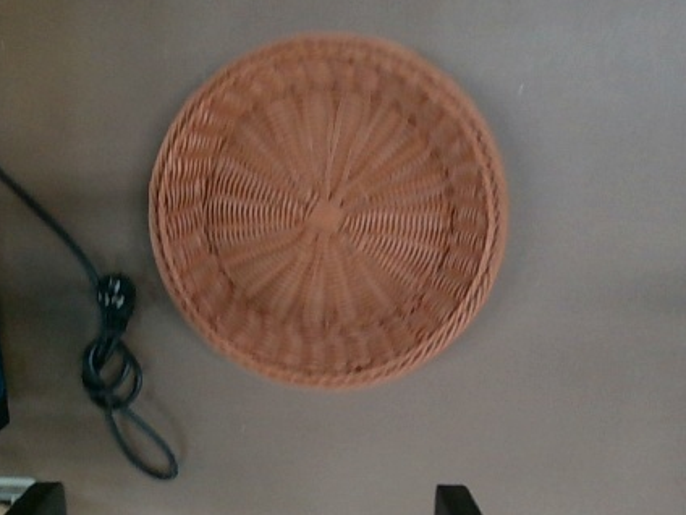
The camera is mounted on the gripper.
[INFO] farther from camera (the spot at pixel (581,483) vs the spot at pixel (411,93)): spot at pixel (581,483)
